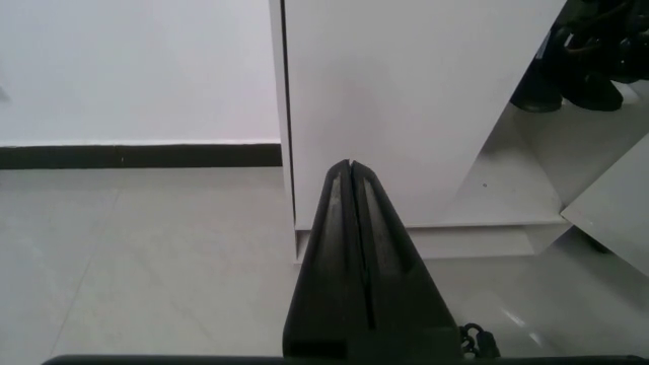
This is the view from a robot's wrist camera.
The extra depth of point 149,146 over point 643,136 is 25.3 cm.
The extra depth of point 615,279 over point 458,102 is 28.2 cm.
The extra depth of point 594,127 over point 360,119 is 12.8 cm.
